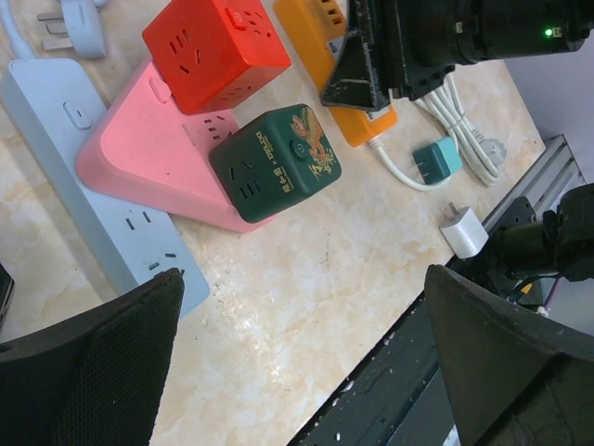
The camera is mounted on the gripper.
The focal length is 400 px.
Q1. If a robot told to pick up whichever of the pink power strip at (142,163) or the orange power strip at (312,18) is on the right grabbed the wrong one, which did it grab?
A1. The pink power strip.

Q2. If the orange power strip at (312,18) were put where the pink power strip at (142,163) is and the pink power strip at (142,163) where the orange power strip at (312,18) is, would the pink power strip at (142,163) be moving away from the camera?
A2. Yes.

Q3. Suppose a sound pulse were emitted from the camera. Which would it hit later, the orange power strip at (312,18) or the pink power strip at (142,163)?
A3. The orange power strip.

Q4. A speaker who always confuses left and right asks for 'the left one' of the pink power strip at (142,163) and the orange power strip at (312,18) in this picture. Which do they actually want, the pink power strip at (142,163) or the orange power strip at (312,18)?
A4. The orange power strip.

